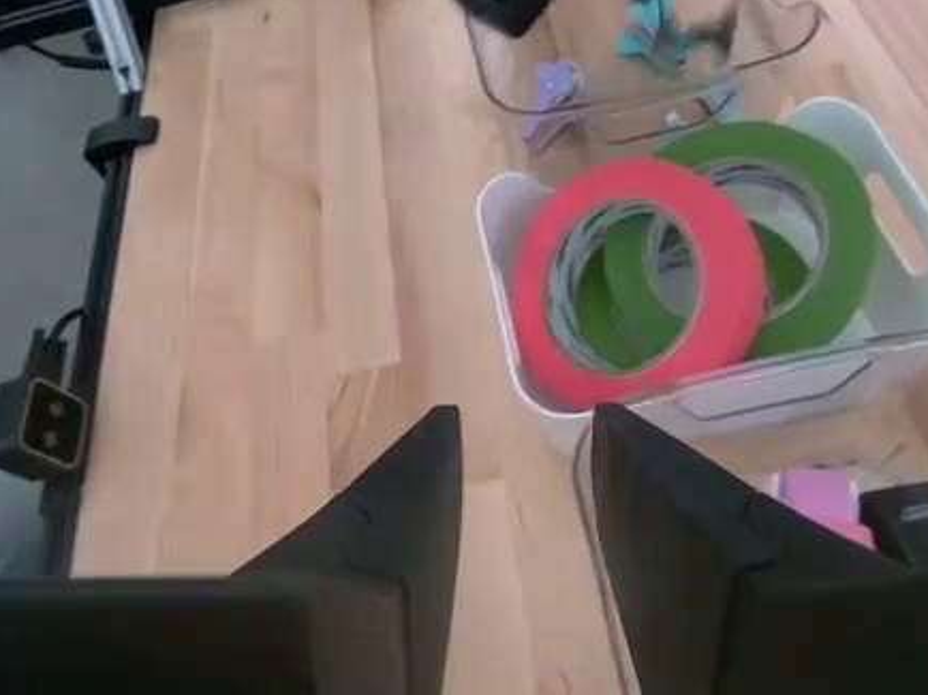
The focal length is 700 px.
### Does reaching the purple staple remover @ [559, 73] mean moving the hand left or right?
right

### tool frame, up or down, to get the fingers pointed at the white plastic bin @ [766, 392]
down

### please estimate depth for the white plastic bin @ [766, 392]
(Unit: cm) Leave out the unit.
27.2

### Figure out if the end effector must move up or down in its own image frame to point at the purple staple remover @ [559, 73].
up

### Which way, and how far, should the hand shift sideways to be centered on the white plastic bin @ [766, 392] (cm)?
10.8 to the right

